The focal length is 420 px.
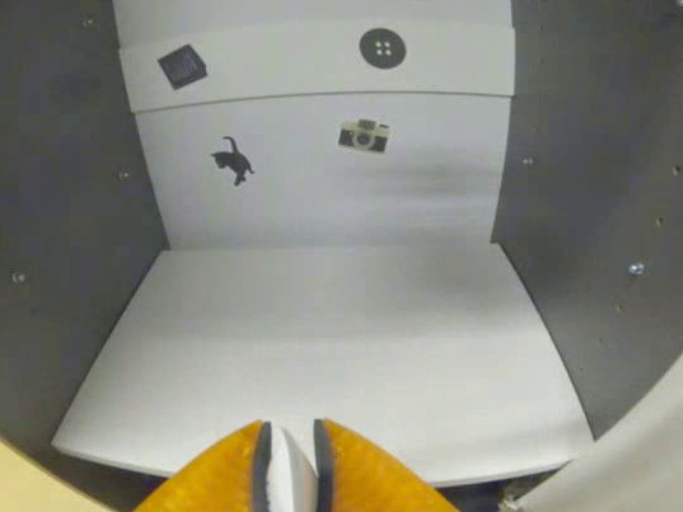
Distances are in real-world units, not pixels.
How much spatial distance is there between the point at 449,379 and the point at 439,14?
0.32 metres

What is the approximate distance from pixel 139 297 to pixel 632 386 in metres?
0.37

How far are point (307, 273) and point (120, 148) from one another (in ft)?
0.69

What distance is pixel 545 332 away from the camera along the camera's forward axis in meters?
0.28

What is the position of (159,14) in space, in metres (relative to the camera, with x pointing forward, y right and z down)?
(0.276, -0.149, -0.242)

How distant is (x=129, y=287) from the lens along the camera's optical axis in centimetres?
33.0

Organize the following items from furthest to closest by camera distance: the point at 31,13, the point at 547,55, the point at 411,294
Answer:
1. the point at 411,294
2. the point at 547,55
3. the point at 31,13

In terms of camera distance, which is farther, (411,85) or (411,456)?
(411,85)

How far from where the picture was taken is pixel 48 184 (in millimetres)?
222

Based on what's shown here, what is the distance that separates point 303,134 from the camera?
1.162ft

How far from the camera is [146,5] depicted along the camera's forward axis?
0.885ft

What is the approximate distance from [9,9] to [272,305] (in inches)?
12.66

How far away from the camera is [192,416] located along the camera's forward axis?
0.23 metres

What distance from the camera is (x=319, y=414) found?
9.17 inches

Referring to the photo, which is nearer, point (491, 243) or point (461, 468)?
point (461, 468)

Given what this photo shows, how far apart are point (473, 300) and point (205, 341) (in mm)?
212

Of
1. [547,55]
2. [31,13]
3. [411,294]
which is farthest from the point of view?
[411,294]

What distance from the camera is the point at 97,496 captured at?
0.23 m

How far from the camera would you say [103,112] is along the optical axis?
0.929 ft

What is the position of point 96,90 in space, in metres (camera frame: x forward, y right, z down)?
(0.268, -0.192, -0.156)

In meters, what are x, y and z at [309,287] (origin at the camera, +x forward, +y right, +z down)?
(0.347, -0.026, 0.030)

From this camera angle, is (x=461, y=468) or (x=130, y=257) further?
(x=130, y=257)

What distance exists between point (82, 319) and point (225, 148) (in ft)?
0.70
